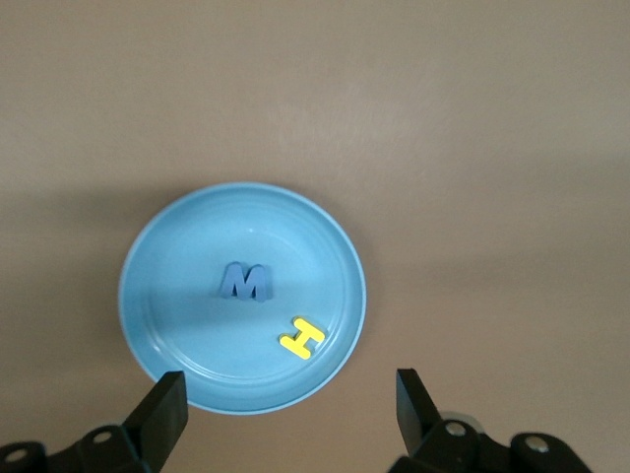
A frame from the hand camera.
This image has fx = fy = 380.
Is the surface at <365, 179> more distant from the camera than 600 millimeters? no
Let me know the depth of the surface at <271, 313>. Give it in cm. 33.2 centimeters
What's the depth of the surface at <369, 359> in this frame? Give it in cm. 35.8 centimeters
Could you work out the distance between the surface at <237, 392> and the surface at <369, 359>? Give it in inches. 4.9 inches
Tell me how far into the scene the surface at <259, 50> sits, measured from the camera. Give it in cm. 30.0 centimeters
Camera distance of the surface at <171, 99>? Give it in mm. 298 millimeters
